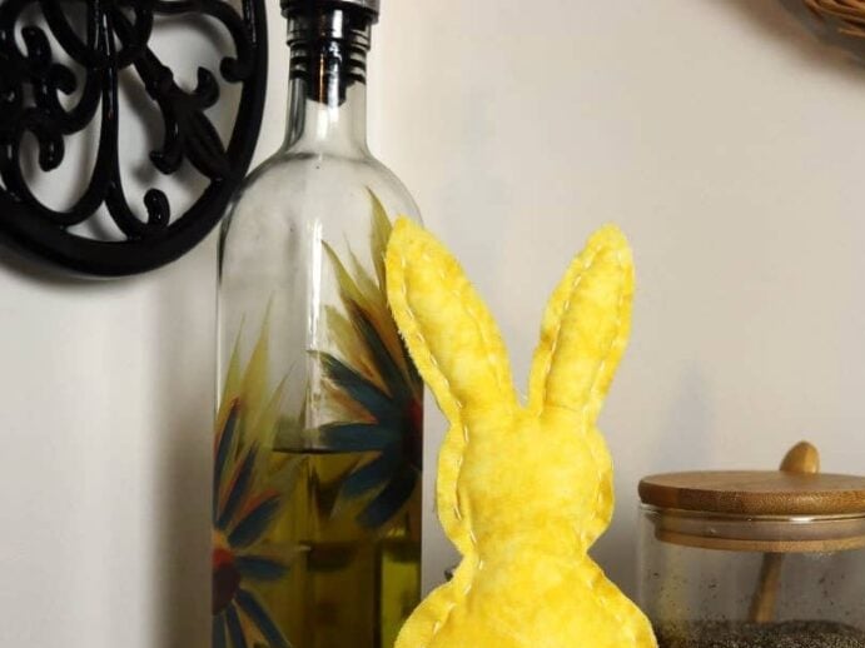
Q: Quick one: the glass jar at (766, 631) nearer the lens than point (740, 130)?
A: Yes
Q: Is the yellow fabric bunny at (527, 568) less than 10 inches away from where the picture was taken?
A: No
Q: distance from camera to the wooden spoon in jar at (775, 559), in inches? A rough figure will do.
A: 26 inches
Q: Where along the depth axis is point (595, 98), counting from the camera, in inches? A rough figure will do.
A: 31 inches
